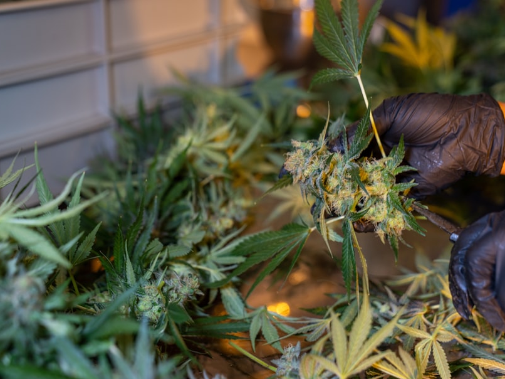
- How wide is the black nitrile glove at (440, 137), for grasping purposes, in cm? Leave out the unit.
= 8.7
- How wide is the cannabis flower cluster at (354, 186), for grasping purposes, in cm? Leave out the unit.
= 8.9
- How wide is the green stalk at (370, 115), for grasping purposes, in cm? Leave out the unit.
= 0.3
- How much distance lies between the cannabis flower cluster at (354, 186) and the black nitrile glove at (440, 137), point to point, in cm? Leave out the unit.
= 13.6
